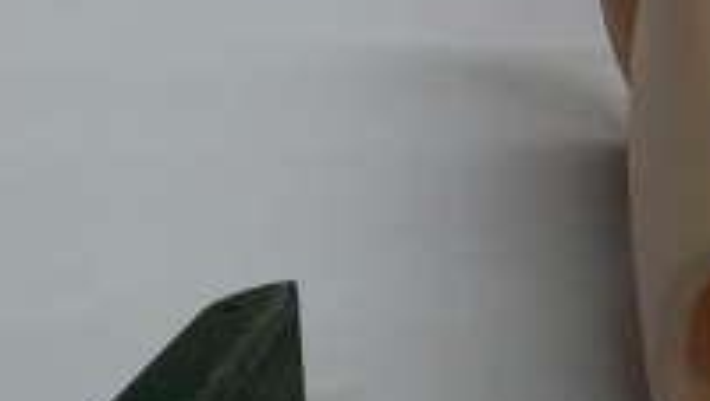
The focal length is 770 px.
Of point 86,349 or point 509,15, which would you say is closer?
point 86,349

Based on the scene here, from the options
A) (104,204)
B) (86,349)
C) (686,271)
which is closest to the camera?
(686,271)

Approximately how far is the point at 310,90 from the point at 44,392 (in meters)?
0.106

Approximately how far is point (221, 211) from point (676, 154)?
3.92 inches

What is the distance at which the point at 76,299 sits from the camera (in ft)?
0.507

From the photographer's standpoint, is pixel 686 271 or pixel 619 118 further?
pixel 619 118

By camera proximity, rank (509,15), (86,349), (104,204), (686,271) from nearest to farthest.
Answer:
(686,271) < (86,349) < (104,204) < (509,15)

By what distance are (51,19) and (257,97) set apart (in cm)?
5.8

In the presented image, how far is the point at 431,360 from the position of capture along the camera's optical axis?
0.501ft

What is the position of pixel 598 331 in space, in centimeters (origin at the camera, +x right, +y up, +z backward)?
(5.4, -2.9, -16.3)

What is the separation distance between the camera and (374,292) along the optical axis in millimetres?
164

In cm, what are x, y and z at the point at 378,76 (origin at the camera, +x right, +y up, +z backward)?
(0.8, 3.5, -22.5)

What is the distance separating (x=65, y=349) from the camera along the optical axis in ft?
0.480

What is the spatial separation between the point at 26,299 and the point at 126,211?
28mm

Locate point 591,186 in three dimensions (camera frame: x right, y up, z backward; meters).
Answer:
(0.063, 0.004, -0.201)

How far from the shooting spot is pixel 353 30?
0.794 ft

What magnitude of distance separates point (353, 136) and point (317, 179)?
2.0 centimetres

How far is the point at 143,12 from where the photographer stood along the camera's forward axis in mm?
232

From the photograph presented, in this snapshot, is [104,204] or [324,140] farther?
[324,140]

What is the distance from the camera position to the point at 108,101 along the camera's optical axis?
200mm

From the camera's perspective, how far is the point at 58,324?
0.492 feet

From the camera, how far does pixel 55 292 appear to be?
0.510 feet

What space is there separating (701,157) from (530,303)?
0.065 m
